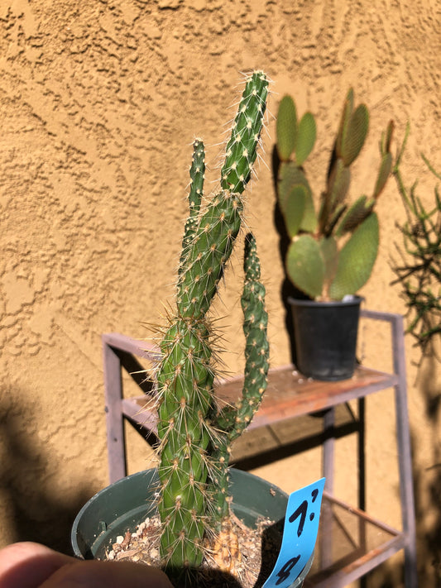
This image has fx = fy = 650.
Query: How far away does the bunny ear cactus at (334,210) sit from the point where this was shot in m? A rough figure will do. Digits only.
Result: 1.3
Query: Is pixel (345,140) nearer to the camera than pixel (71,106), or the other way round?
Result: pixel (71,106)
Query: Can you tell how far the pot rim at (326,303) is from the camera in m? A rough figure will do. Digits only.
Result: 1.3
